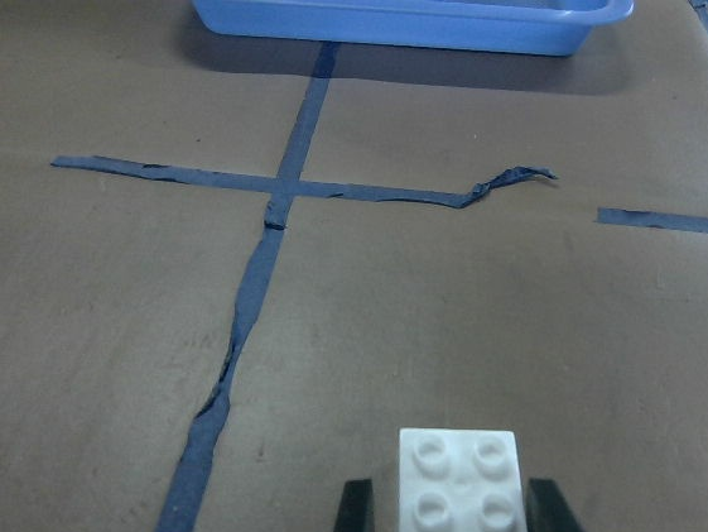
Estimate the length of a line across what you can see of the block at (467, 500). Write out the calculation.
Real span ≈ 3.1 cm
Endpoints: (399, 499), (523, 502)
Apparent span = √((523 − 399)² + (502 − 499)²) = 124 px
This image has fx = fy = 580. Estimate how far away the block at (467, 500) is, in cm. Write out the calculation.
Depth = focal length × real span ÷ apparent span = 580 × 3.1 ÷ 124 = 14.5 cm
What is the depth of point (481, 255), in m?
0.23
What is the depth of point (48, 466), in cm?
16.6
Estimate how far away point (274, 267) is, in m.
0.22
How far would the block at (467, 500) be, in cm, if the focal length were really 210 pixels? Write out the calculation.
Depth = focal length × real span ÷ apparent span = 210 × 3.1 ÷ 124 = 5.2 cm
